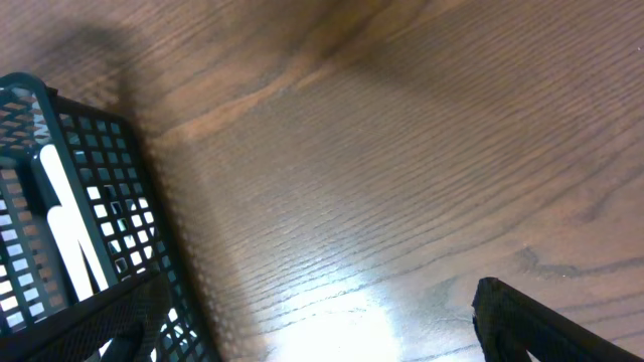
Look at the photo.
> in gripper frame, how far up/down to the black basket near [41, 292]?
down 4.8 inches
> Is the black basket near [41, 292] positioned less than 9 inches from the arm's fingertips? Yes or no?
no
